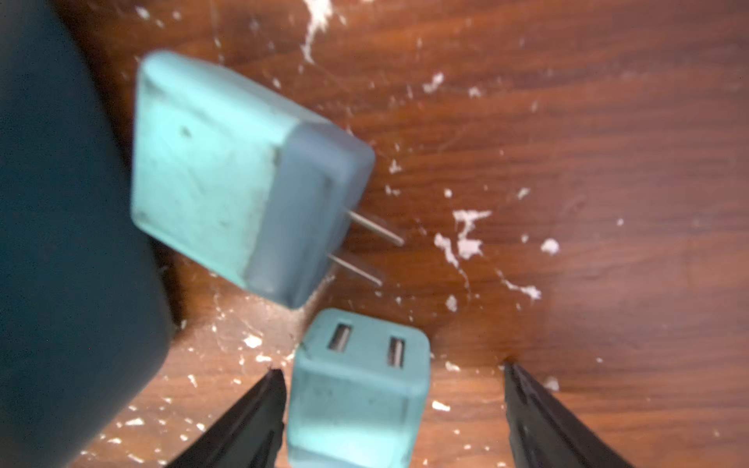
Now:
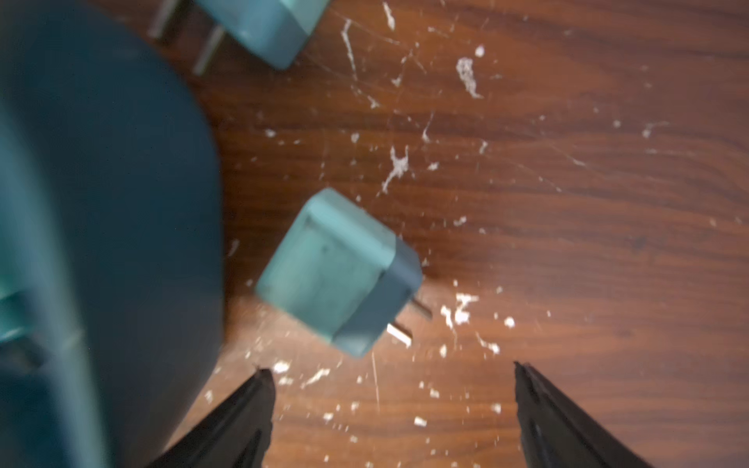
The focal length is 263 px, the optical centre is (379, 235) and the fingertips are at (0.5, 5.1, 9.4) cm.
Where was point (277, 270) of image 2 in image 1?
[142, 184]
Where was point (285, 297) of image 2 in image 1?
[165, 225]
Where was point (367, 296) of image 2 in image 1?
[268, 200]
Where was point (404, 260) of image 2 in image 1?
[318, 134]
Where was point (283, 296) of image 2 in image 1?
[161, 224]
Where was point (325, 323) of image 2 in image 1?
[227, 258]
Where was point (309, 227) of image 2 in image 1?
[153, 97]
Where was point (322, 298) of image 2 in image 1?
[210, 216]
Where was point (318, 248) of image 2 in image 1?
[177, 131]
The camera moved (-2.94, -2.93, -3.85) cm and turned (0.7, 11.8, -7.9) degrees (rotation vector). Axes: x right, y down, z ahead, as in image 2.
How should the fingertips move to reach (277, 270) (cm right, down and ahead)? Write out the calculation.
Match in image 1: (142, 184)
Lens distortion: small
With the camera's turn undone = (142, 184) rotated by (-0.7, -11.8, 7.9) degrees = (34, 131)
Parallax in x = 34 - 277 = -243 px
Pixels from centre = 34 - 379 = -345 px
Depth = (focal length × move right - pixels from centre × move ahead) / parallax = (263 × (-2.94) - (-345) × (-3.85)) / (-243) = (-773.22 - 1328.25) / (-243) = -2101.47 / (-243) = 8.6 cm
Right of the camera = (x - centre x) × depth / focal length = (277 - 379) × 8.6 / 263 = -3.3 cm
Down from the camera = (y - centre y) × depth / focal length = (270 - 235) × 8.6 / 263 = 1.1 cm
Offset = (right, down, depth) - fingertips = (-3.3, 1.1, 8.6) - (0.5, 5.1, 9.4) = (-3.8, -4.0, -0.8) cm
Would the fingertips close on that exact spot? no
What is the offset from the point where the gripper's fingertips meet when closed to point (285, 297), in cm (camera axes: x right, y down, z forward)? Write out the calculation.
Match in image 1: (165, 225)
Lens distortion: small
With the camera's turn undone = (165, 225) rotated by (-0.7, -11.8, 7.9) degrees = (60, 186)
Parallax in x = 60 - 285 = -225 px
Pixels from centre = 60 - 379 = -319 px
Depth = (focal length × move right - pixels from centre × move ahead) / parallax = (263 × (-2.94) - (-319) × (-3.85)) / (-225) = (-773.22 - 1228.15) / (-225) = -2001.37 / (-225) = 8.9 cm
Right of the camera = (x - centre x) × depth / focal length = (285 - 379) × 8.9 / 263 = -3.2 cm
Down from the camera = (y - centre y) × depth / focal length = (297 - 235) × 8.9 / 263 = 2.1 cm
Offset = (right, down, depth) - fingertips = (-3.2, 2.1, 8.9) - (0.5, 5.1, 9.4) = (-3.7, -3.0, -0.5) cm
Would the fingertips close on that exact spot? no
